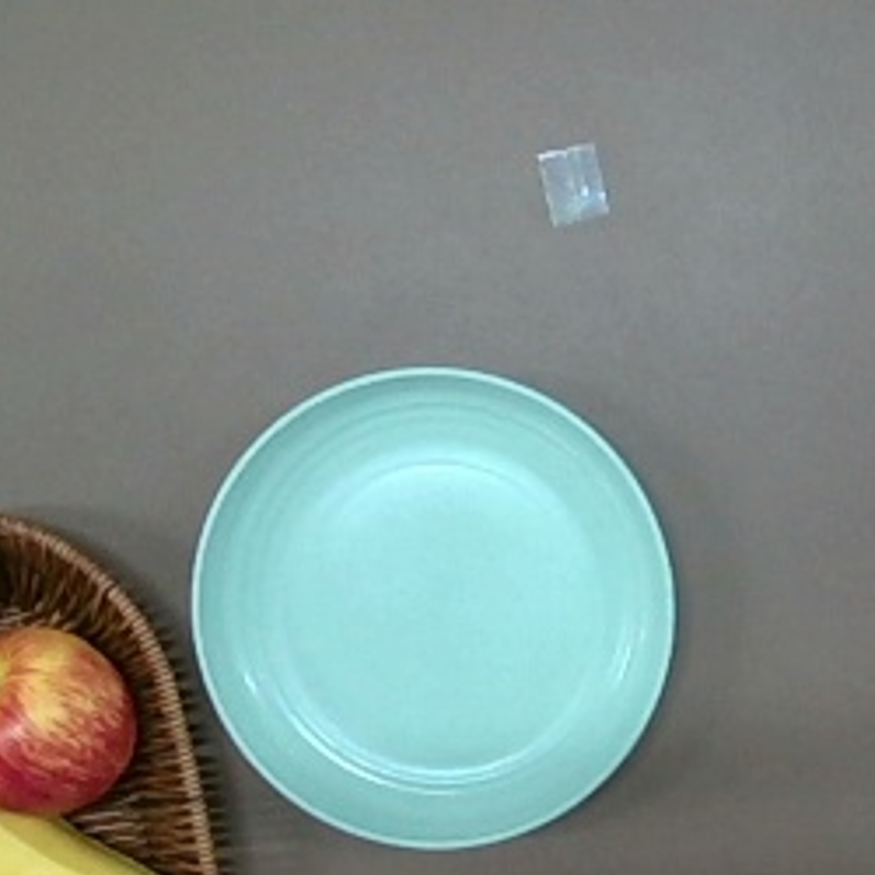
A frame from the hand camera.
Query: A hand sweeping in sideways from the left side of the frame would come level with which one first, the red-yellow apple at (33, 726) or the small pale scrap at (572, 169)?
Result: The red-yellow apple
Query: If the small pale scrap at (572, 169) is tapped gently on its left side as the camera sees it, so it shifts a bit, are the red-yellow apple at (33, 726) and the small pale scrap at (572, 169) further apart or closer together afterwards?
Result: Further apart
Query: If a loop walks image rows from top to bottom, which of the small pale scrap at (572, 169) or the red-yellow apple at (33, 726) does it hit first?
Result: The small pale scrap
Query: Which one could be packed into the other's tight-fitting case, the pale mint-green plate at (432, 568) or the red-yellow apple at (33, 726)?
Result: The red-yellow apple
Query: Held up at the same distance, which would hide a smaller area of the wall behind it, the red-yellow apple at (33, 726) or the pale mint-green plate at (432, 568)?
Result: The red-yellow apple
